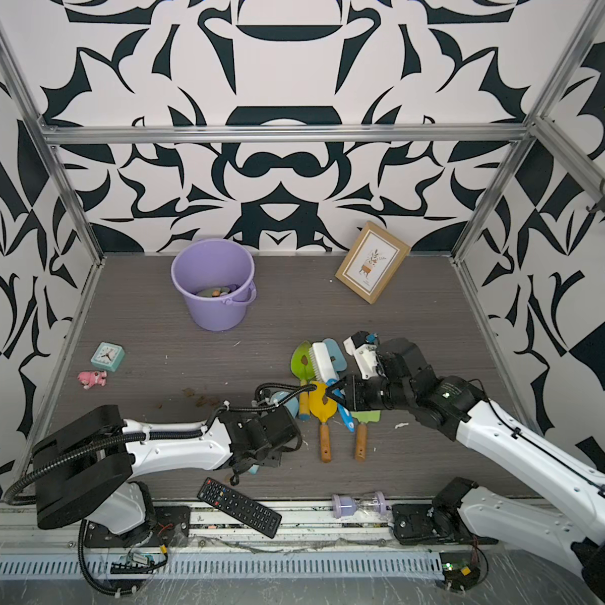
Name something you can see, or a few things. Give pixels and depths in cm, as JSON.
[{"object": "purple plastic bucket", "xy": [216, 283], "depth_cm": 111.7}, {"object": "small teal alarm clock", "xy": [110, 357], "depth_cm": 97.3}, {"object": "wooden picture frame", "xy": [372, 258], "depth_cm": 109.2}, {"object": "black remote control", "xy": [260, 518], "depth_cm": 74.7}, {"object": "purple sand timer", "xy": [341, 505], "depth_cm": 74.9}, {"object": "pink toy figure", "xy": [87, 380], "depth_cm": 93.1}]
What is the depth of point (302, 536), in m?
0.748
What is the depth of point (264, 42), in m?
0.798
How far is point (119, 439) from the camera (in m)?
0.470
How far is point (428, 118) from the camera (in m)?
0.934
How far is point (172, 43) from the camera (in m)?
0.801
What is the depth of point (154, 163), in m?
1.015
